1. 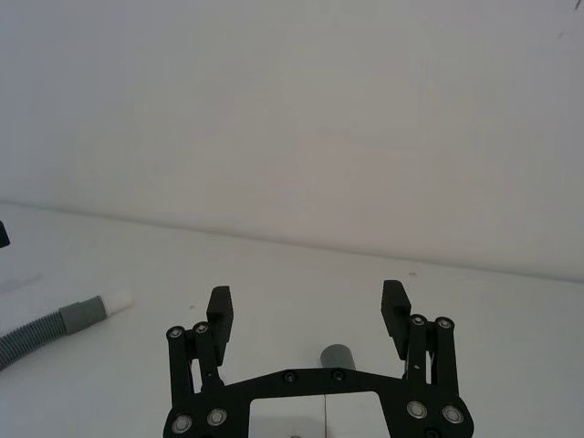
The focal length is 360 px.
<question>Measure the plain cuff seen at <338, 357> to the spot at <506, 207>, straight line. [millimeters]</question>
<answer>301mm</answer>
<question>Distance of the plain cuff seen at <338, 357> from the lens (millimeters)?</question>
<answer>295mm</answer>
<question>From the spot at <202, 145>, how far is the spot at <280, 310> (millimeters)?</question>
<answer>241mm</answer>
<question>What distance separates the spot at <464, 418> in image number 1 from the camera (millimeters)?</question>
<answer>101mm</answer>
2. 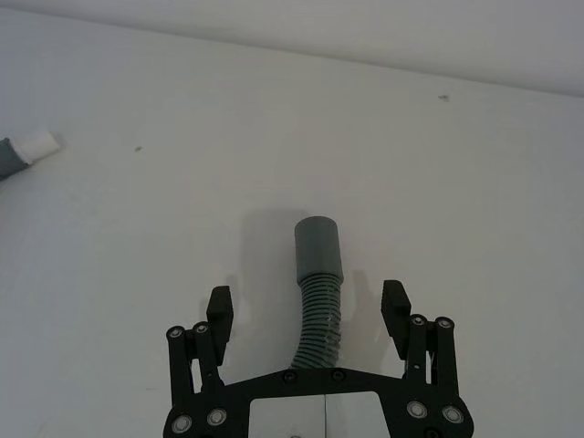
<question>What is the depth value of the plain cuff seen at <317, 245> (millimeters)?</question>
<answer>205mm</answer>
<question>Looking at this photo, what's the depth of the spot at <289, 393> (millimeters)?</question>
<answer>108mm</answer>
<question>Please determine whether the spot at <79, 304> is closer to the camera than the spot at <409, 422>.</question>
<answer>no</answer>
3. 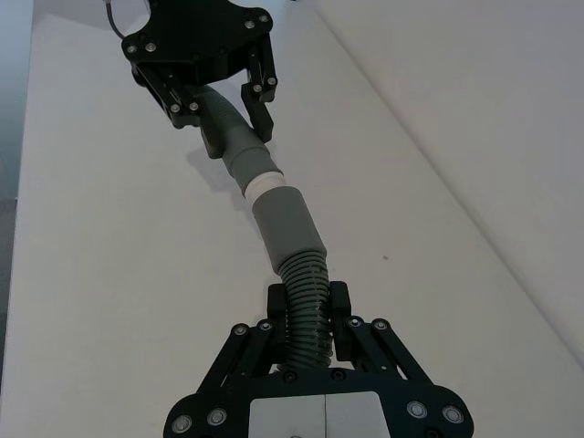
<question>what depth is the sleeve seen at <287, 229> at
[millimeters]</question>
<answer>177mm</answer>
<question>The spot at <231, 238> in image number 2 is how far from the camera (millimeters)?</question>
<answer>249mm</answer>
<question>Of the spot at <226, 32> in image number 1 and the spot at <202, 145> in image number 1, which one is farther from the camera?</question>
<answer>the spot at <202, 145> in image number 1</answer>
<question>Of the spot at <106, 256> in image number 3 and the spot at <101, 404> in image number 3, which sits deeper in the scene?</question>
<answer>the spot at <106, 256> in image number 3</answer>
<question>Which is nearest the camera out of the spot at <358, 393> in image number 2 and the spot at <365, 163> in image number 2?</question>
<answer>the spot at <358, 393> in image number 2</answer>
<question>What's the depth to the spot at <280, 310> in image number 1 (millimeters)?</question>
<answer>384mm</answer>
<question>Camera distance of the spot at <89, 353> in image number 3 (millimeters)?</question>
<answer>256mm</answer>
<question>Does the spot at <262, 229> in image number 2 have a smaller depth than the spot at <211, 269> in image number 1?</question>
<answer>yes</answer>
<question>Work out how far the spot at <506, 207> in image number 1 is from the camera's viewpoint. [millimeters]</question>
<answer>443mm</answer>
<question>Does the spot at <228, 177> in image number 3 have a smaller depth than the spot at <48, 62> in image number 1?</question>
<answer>yes</answer>
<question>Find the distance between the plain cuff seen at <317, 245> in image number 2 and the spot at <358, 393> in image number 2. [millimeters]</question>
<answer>105mm</answer>
